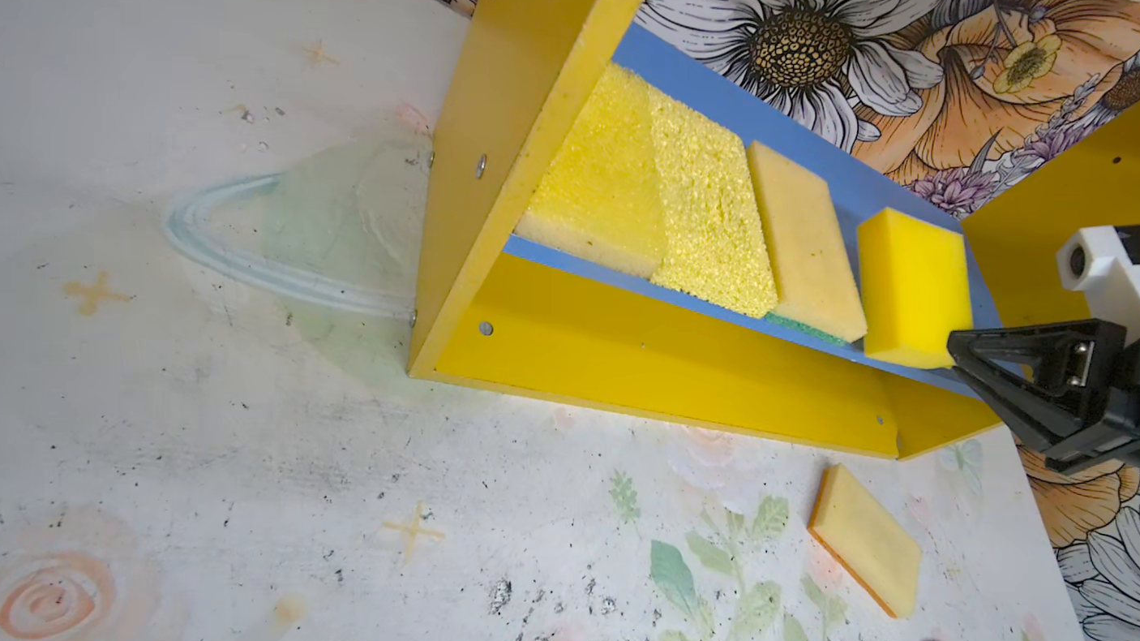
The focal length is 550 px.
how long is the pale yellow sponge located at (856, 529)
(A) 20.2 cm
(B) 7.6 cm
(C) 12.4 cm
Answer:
C
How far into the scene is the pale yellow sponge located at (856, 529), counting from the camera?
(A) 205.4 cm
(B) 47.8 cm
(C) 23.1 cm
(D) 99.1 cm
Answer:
B
